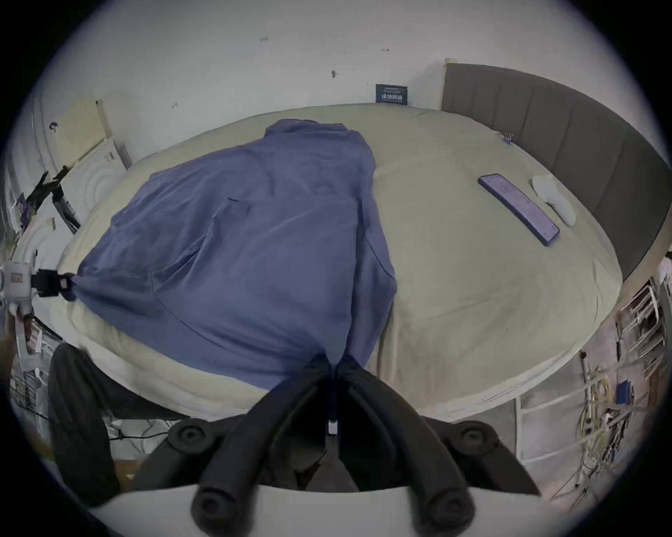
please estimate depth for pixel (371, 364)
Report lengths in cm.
13.0 centimetres
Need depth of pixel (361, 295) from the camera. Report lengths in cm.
15.5 centimetres
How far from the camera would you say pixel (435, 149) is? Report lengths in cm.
32.2 centimetres
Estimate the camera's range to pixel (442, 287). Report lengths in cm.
15.8 centimetres
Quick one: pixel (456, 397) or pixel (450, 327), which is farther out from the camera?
pixel (450, 327)
